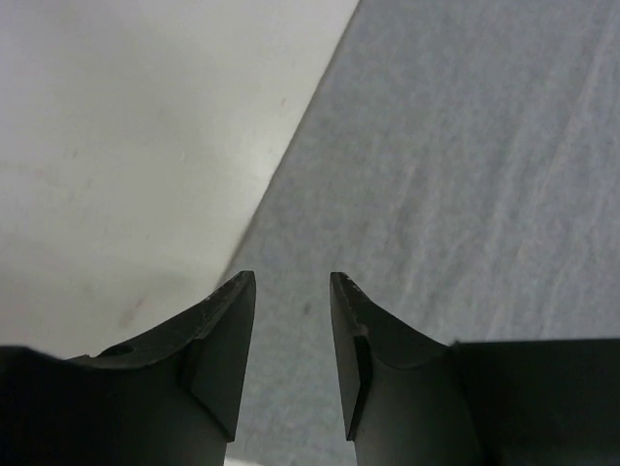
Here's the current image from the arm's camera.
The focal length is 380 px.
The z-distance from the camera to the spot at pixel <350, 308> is 101 millimetres.
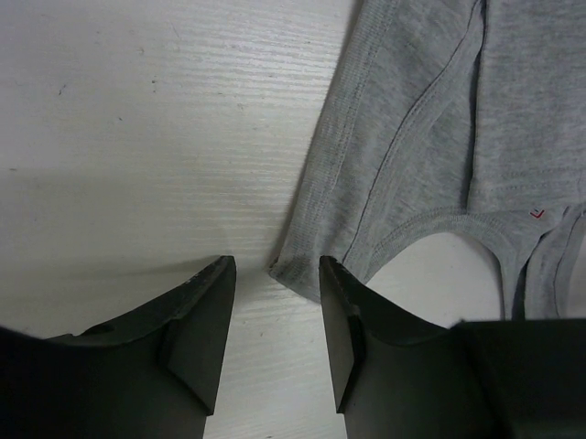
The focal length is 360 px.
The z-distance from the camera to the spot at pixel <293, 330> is 174 millimetres.
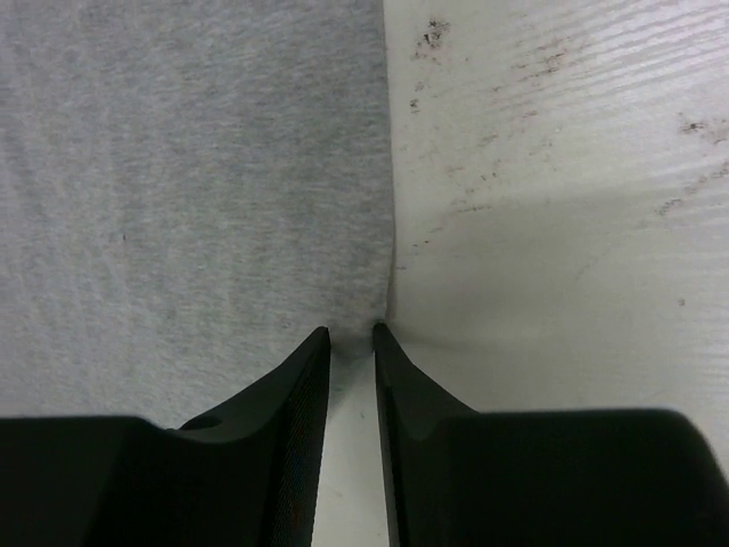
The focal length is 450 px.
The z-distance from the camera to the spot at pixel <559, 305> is 124 millimetres.
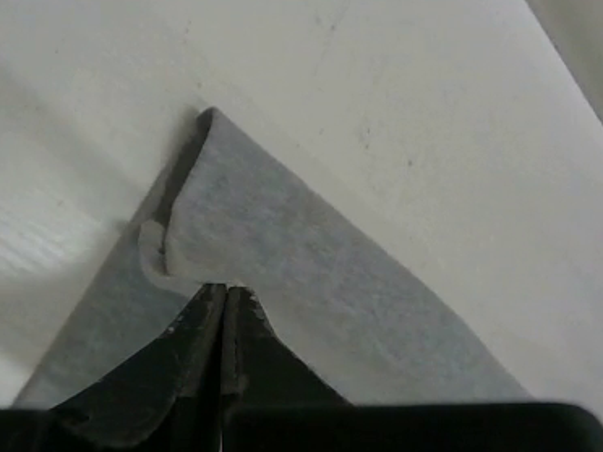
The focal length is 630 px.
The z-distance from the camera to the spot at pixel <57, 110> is 224 millimetres.
